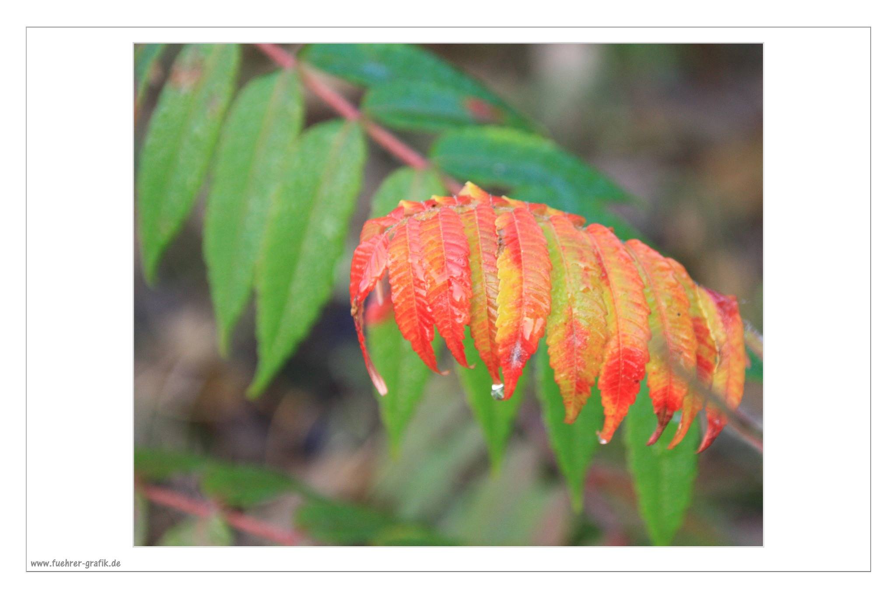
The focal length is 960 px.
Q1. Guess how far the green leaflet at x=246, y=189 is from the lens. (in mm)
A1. 321 mm.

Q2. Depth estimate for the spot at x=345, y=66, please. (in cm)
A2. 33.4 cm.

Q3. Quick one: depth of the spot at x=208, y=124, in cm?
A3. 32.1 cm.

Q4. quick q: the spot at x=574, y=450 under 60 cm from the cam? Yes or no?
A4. Yes.

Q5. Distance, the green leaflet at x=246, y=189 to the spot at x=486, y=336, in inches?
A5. 5.1 in.

